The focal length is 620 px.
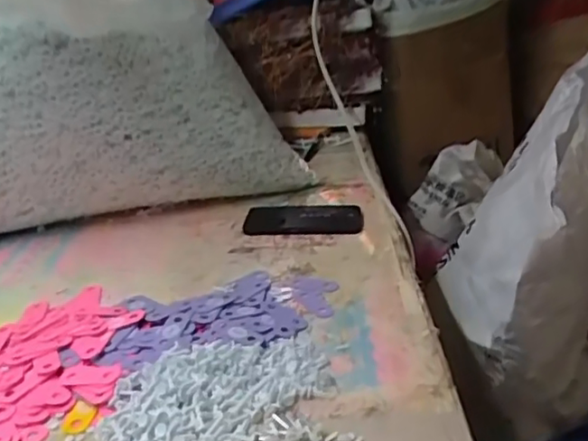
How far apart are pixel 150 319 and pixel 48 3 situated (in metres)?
0.388

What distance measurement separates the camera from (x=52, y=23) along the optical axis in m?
0.737

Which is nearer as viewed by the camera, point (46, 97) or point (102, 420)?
point (102, 420)

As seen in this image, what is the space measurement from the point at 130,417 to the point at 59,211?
41.8cm

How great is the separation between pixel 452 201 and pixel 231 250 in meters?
0.580

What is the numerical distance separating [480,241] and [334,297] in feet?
0.840

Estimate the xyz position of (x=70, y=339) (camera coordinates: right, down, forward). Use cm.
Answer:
(-22.5, 12.0, 62.5)

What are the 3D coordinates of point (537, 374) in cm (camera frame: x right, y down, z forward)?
(31.0, 19.5, 77.7)

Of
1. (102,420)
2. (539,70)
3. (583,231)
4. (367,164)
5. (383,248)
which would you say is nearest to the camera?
(102,420)

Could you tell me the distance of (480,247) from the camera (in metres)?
0.817

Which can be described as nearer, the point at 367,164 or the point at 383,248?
the point at 383,248

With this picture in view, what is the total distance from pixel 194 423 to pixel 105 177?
0.397 meters

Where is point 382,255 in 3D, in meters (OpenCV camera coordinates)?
(0.111, 0.044, 0.770)

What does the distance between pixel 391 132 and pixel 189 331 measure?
732mm

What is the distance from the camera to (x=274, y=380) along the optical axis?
1.808ft

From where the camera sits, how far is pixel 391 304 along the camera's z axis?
660mm

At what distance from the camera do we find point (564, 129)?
2.438ft

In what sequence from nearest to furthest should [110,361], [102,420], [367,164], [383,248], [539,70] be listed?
[102,420] < [110,361] < [383,248] < [367,164] < [539,70]

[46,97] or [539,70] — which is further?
[539,70]

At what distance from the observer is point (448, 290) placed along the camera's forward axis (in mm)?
874

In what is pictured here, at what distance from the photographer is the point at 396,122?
1.223m

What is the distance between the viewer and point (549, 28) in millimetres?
1317

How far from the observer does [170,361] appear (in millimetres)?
566
